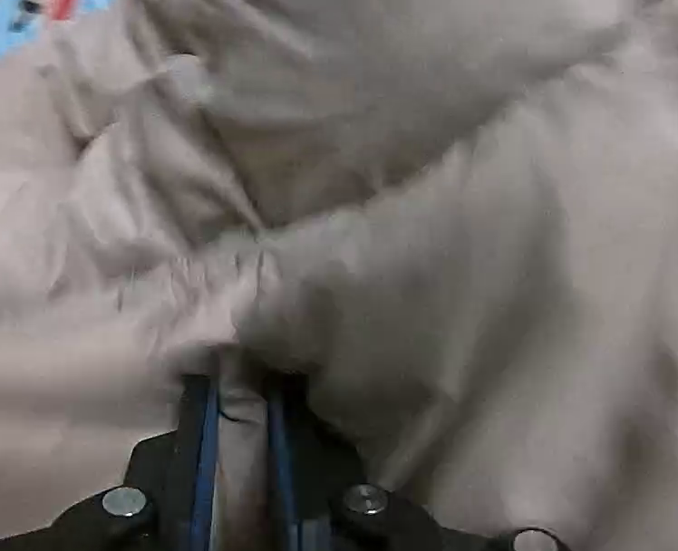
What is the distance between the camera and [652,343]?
3.28 inches

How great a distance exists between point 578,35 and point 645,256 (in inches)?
1.83

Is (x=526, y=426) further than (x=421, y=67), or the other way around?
(x=421, y=67)

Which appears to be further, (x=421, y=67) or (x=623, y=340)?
(x=421, y=67)

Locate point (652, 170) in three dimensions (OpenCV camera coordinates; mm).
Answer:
(59, -18, 90)

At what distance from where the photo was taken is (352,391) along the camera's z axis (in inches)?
3.96

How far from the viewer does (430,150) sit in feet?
0.375

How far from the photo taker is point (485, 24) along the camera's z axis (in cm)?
10.2

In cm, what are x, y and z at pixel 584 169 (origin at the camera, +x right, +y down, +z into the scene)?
(4.4, -1.8, 9.2)

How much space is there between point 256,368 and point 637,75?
9.9cm

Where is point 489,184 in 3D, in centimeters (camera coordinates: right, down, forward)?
(2.7, -1.6, 9.6)

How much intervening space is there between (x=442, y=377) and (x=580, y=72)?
0.065 meters

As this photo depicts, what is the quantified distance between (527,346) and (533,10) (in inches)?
2.58

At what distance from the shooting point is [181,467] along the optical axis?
8.2 cm

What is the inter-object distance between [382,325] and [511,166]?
37 mm

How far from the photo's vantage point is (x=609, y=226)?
8.8 centimetres

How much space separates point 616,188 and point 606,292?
0.019 metres

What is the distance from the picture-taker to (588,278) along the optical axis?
0.087 meters

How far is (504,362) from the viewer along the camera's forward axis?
89mm

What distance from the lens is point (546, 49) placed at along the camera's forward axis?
0.100 meters

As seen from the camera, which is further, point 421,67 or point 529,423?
point 421,67
